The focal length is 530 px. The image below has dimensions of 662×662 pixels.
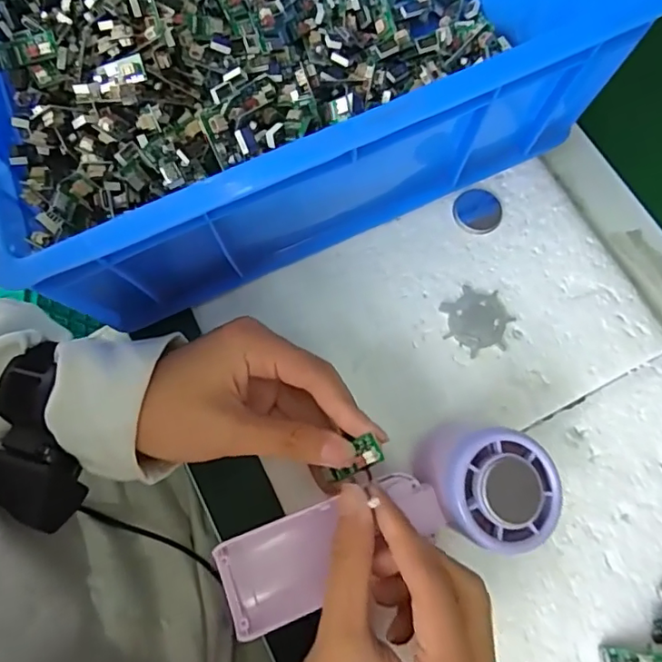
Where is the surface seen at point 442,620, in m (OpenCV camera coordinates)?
(0.043, 0.115, 0.240)

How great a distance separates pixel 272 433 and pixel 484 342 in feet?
0.48

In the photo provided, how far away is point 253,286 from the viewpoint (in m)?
0.34

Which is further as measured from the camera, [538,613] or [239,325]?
[538,613]

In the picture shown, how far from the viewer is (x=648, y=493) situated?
33.1 cm

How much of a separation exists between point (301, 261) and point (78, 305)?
137mm

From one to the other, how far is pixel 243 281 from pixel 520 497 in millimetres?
191

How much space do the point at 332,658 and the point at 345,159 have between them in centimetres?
21.3

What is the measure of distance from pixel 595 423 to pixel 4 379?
0.34 m

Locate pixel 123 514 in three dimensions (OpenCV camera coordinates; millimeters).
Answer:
(-157, 132, 405)

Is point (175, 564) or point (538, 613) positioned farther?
point (175, 564)

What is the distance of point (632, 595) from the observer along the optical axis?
1.054ft

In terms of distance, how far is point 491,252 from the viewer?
346mm

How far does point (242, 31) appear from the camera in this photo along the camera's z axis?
315mm

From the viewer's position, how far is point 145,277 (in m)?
0.27

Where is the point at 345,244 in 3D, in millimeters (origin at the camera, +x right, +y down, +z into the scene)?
(7, -60, 347)

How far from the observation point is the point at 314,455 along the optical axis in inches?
11.03

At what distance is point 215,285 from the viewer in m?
0.33

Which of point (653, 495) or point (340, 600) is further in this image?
point (653, 495)

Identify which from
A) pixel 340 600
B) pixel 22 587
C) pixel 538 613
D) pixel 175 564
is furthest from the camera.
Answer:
pixel 175 564

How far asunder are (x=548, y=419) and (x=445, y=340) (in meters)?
0.07

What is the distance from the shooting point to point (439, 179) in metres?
0.33

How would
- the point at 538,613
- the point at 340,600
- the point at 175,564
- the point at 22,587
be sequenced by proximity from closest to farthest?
the point at 340,600 → the point at 22,587 → the point at 538,613 → the point at 175,564
